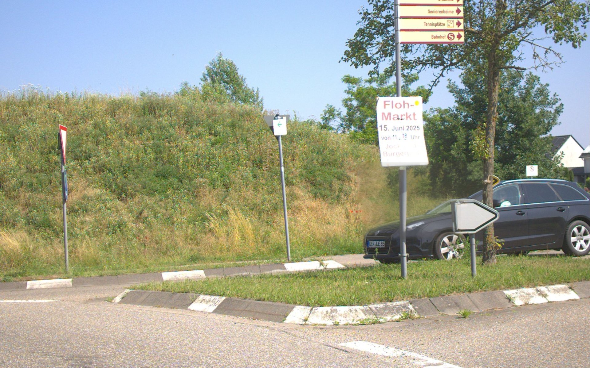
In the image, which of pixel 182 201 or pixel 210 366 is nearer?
pixel 210 366

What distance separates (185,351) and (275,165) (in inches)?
817

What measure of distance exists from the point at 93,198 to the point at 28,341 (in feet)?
57.4

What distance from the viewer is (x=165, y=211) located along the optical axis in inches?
1047

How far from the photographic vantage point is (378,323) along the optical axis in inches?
403

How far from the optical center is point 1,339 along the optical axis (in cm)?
970

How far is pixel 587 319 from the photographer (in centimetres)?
1028

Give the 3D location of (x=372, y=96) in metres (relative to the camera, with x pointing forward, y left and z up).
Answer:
(51.87, -3.90, 4.10)

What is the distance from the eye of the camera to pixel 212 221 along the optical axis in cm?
2670

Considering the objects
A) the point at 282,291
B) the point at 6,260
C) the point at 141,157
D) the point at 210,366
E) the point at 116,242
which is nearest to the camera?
the point at 210,366

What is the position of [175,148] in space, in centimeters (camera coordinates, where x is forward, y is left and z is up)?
(2907, 324, 88)

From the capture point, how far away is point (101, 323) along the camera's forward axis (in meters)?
10.8

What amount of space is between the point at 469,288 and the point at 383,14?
4.24 meters

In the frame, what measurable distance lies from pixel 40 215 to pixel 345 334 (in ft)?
58.4

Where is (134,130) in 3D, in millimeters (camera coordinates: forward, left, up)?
(29754, 4480, 1405)

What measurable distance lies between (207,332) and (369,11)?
5831 millimetres

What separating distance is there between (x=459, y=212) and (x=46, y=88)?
2122 centimetres

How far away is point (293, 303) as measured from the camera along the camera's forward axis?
11.0 m

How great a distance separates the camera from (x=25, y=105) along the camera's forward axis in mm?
31092

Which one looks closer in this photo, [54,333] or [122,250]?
[54,333]

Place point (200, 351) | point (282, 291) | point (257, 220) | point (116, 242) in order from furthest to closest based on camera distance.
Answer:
1. point (257, 220)
2. point (116, 242)
3. point (282, 291)
4. point (200, 351)

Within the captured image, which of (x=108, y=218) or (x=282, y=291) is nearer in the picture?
(x=282, y=291)

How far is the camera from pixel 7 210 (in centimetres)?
2624
